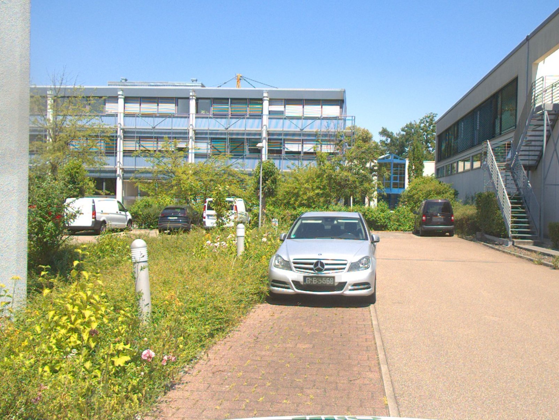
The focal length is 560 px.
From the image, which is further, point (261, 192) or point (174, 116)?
point (174, 116)

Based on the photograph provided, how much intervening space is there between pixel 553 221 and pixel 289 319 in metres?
19.2

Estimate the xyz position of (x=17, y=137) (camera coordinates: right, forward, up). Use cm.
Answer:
(-459, 1012, 121)

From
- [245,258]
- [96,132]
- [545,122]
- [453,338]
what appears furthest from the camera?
[96,132]

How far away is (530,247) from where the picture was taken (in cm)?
1935

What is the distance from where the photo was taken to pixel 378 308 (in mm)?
8740

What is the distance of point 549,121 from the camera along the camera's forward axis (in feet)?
78.4

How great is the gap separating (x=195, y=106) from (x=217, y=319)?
41.3 m

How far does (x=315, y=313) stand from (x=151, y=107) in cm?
4149

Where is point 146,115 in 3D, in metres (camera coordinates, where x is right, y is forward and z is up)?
(-10.96, 47.21, 7.43)

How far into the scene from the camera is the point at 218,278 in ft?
28.2

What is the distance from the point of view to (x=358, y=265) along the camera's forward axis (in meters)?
9.01

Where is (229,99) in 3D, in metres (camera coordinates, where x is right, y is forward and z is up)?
(-4.05, 46.20, 8.55)

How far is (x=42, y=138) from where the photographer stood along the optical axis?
43398mm

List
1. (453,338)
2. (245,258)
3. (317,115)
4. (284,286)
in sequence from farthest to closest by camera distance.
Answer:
(317,115) → (245,258) → (284,286) → (453,338)

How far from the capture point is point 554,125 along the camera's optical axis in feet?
76.2

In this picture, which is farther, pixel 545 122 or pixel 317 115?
pixel 317 115

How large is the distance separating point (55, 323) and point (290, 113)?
1647 inches

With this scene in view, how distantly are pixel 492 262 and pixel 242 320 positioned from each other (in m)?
11.1

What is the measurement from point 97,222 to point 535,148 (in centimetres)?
2206

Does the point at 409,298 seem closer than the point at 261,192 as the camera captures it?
Yes

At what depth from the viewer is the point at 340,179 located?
112 feet

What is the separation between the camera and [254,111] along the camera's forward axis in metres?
52.0
